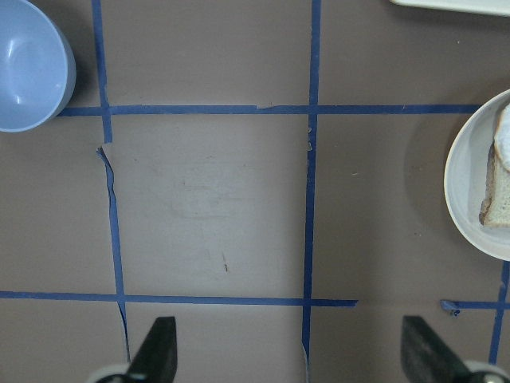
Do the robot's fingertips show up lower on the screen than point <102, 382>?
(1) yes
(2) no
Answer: (2) no
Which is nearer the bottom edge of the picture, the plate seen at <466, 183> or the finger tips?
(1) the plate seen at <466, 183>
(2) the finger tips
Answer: (2) the finger tips
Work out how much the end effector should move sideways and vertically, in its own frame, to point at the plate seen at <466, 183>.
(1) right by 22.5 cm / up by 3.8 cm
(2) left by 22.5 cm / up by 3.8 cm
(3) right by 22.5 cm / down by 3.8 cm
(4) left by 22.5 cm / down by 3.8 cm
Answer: (1) right by 22.5 cm / up by 3.8 cm
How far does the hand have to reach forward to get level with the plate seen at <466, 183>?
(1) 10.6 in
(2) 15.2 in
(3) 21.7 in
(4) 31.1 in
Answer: (1) 10.6 in
